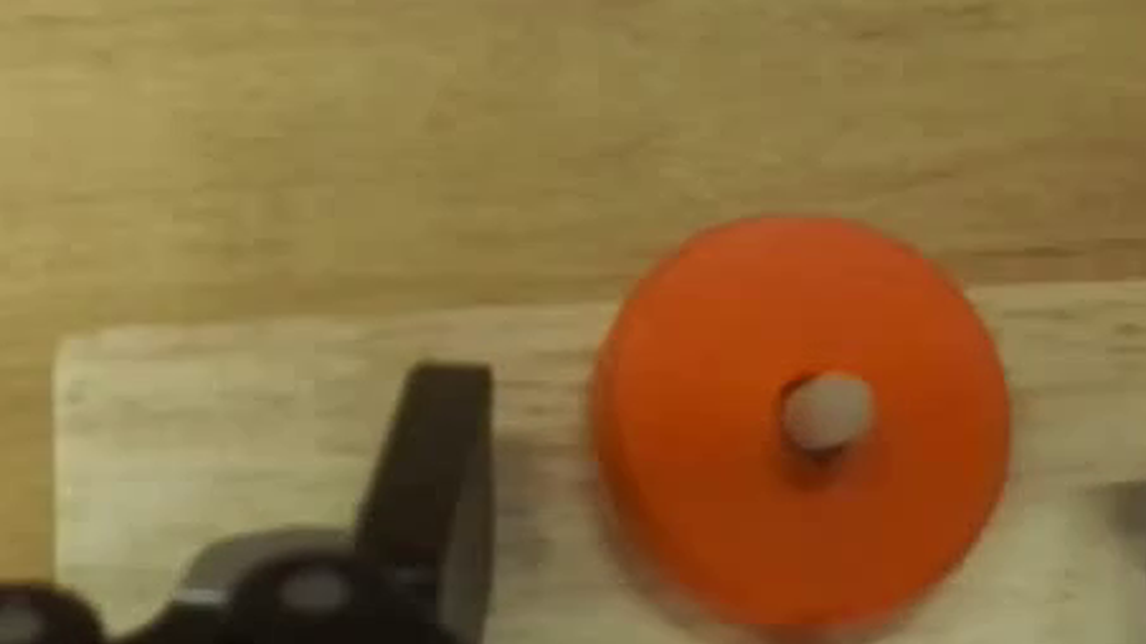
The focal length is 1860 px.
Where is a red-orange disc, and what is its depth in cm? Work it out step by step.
Position in the image: (733, 493)
Opposite edges: (703, 619), (894, 238)
Size in pixels = sqrt((894 - 703)^2 + (619 - 238)^2) = 426 px
Physical size: about 4.3 cm
Depth = focal length * physical size / size in pixels = 1860 * 4.3 / 426 = 18.8 cm
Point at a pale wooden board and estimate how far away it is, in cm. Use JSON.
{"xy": [226, 439], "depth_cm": 19.9}
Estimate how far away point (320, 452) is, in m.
0.200
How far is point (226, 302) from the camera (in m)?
0.207
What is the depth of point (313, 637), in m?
0.115
